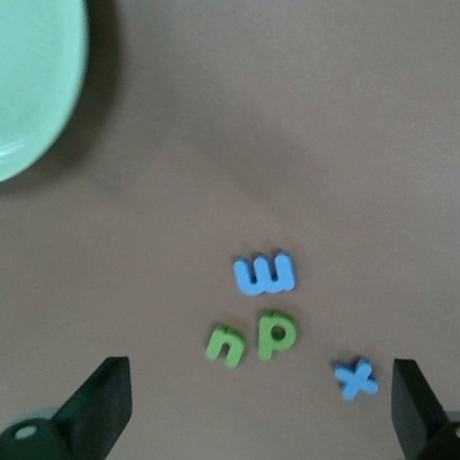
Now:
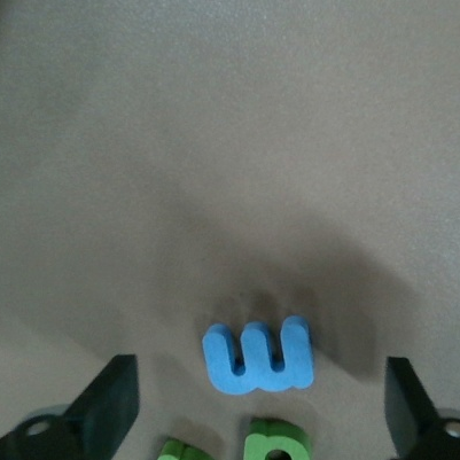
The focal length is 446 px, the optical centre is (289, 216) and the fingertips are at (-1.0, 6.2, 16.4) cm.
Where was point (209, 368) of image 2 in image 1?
[237, 282]
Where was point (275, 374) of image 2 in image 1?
[273, 283]
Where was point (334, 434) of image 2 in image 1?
[309, 317]
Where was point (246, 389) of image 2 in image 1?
[257, 292]
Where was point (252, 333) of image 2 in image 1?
[260, 261]
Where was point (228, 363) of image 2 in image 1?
[248, 278]
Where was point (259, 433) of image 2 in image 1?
[267, 316]
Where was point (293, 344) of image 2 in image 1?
[282, 267]
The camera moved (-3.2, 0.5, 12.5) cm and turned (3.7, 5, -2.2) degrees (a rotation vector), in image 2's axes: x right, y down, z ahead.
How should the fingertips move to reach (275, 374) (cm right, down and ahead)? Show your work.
In image 1: (273, 283)
Lens distortion: small
Corrected for the turn = (273, 283) rotated by (-3.7, -5, 2.2) degrees = (230, 312)
Disparity in y = 312 − 374 = -62 px
Pixels from centre = 312 − 216 = 96 px
Depth = (focal length × move down − pixels from centre × move ahead) / disparity = (446 × 0.5 − 96 × 12.5) / (-62) = (223 − 1200) / (-62) = -977 / (-62) = 15.8 cm
Right of the camera = (x − centre x) × depth / focal length = (275 − 289) × 15.8 / 446 = -0.5 cm
Down from the camera = (y − centre y) × depth / focal length = (374 − 216) × 15.8 / 446 = 5.6 cm
Offset = (right, down, depth) − fingertips = (-0.5, 5.6, 15.8) − (-1.0, 6.2, 16.4) = (0.5, -0.6, -0.6) cm
Would closing now pinch that exact spot? yes
